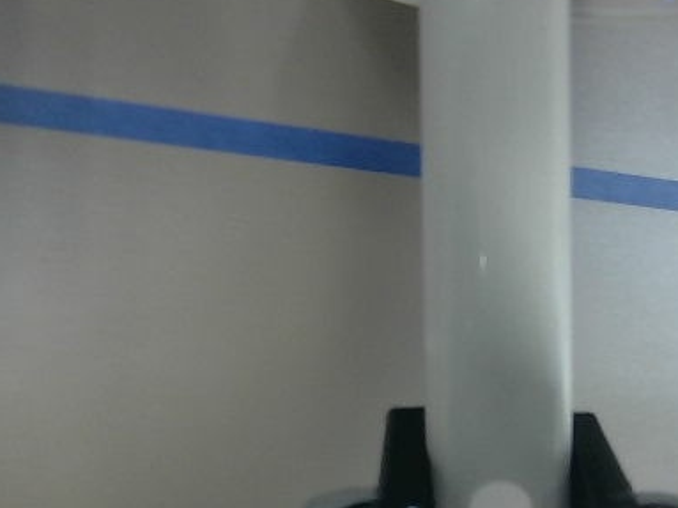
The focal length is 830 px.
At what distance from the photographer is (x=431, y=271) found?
131mm

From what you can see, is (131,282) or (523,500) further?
(131,282)

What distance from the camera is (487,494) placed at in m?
0.127

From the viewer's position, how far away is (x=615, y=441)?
0.316 m

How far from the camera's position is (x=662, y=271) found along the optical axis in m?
0.294

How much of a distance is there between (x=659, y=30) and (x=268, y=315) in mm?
164

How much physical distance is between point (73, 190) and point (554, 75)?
0.191 metres

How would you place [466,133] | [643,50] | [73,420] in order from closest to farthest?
1. [466,133]
2. [643,50]
3. [73,420]

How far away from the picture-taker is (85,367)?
0.297 metres

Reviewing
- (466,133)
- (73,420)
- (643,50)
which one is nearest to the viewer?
(466,133)

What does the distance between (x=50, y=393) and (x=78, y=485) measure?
0.126 ft

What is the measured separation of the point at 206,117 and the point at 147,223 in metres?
0.041

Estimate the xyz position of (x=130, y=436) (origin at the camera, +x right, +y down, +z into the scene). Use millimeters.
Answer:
(-75, 66, 307)

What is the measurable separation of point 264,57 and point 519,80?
0.154 meters

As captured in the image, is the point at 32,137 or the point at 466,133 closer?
the point at 466,133

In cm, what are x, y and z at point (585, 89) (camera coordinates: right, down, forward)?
(8.2, -5.5, 27.2)

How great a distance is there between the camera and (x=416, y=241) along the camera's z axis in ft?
0.940

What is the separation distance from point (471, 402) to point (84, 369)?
0.203 metres

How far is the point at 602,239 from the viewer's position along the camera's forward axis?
0.947ft

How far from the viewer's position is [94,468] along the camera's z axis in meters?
0.310

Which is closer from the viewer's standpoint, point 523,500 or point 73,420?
point 523,500

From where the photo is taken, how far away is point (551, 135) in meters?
0.125

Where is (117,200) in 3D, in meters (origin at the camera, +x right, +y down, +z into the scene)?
(-0.070, -0.017, 0.277)
